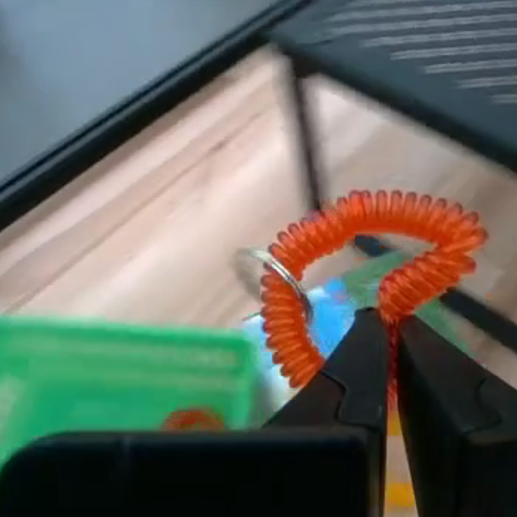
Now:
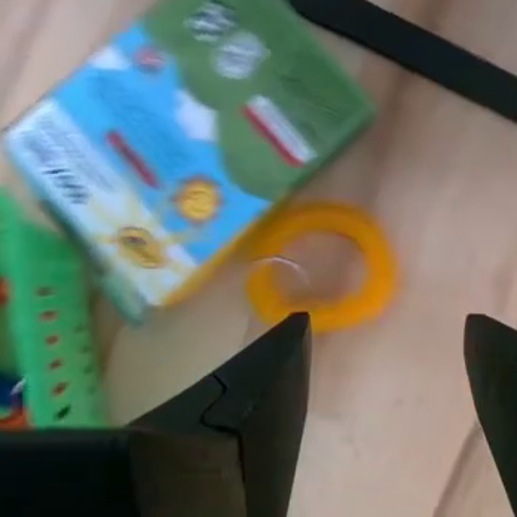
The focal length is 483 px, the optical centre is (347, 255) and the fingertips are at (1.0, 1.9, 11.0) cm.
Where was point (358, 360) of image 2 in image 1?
out of view
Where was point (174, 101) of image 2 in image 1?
[347, 320]
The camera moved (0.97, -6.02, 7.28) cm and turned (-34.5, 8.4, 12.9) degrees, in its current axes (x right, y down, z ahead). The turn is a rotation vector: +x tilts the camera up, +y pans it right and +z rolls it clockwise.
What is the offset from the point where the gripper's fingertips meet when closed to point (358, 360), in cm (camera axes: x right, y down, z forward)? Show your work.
Same point in image 1: out of view, so can't triangulate
Estimated depth ≈ 17.7 cm
Right of the camera = (x − centre x) × depth / focal length = (358 − 347) × 17.7 / 483 = 0.4 cm
Down from the camera = (y − centre y) × depth / focal length = (360 − 255) × 17.7 / 483 = 3.8 cm
Offset = (right, down, depth) − fingertips = (0.4, 3.8, 17.7) − (1.0, 1.9, 11.0) = (-0.6, 1.9, 6.7) cm
Between the fingers? no
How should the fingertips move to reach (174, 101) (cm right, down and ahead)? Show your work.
Same point in image 1: (347, 320)
Lens distortion: small
Without the rotation = (347, 320) rotated by (34.5, -8.4, -12.9) degrees = (250, 19)
Disparity in y = 19 − 101 = -82 px
Pixels from centre = 19 − 255 = -236 px
Depth = (focal length × move down − pixels from centre × move ahead) / disparity = (483 × (-6.02) − (-236) × 7.28) / (-82) = (-2907.66 − (-1718.08)) / (-82) = -1189.58 / (-82) = 14.5 cm
Right of the camera = (x − centre x) × depth / focal length = (174 − 347) × 14.5 / 483 = -5.2 cm
Down from the camera = (y − centre y) × depth / focal length = (101 − 255) × 14.5 / 483 = -4.6 cm
Offset = (right, down, depth) − fingertips = (-5.2, -4.6, 14.5) − (1.0, 1.9, 11.0) = (-6.2, -6.5, 3.5) cm
Between the fingers? no
